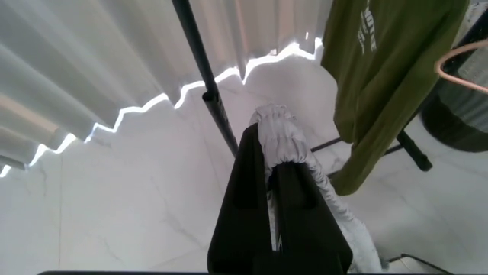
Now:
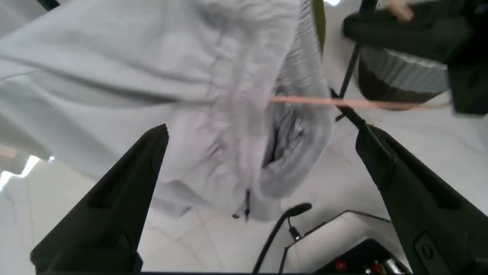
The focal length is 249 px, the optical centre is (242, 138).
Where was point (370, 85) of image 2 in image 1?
[438, 119]
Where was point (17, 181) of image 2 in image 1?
[51, 155]
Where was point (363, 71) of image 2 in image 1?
[433, 104]
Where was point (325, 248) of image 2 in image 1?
out of view
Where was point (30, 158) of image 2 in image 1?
[68, 135]
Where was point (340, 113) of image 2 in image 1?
[398, 144]
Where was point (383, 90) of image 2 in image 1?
[455, 127]
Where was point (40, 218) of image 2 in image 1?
[68, 198]
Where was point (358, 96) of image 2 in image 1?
[420, 128]
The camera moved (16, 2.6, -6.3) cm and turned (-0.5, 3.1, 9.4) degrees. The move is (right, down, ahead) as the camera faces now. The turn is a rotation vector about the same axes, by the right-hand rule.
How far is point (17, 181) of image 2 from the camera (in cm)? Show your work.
In image 1: (51, 155)
Lens distortion: too large to triangulate
Depth ≈ 140.2 cm
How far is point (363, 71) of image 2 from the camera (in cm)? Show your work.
In image 1: (433, 104)
Lens distortion: small
Without the rotation = (433, 104) rotated by (0.5, -3.1, -9.4) degrees = (405, 75)
Shift in x = 405 - 363 = 42 px
Pixels from centre = 405 - 242 = 163 px
Depth = (focal length * move right - pixels from centre * move ahead) / shift = (249 * 16 - 163 * (-6.3)) / 42 = (3984 - (-1026.9)) / 42 = 5010.9 / 42 = 119.3 cm
